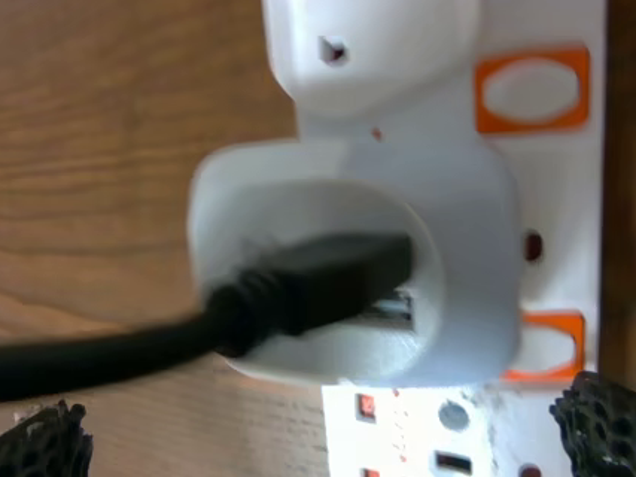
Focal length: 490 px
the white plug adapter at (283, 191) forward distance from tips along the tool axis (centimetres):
1.1
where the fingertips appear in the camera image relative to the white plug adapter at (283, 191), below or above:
below
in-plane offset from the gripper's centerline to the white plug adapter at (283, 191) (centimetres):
left by 0.3, up by 4.5
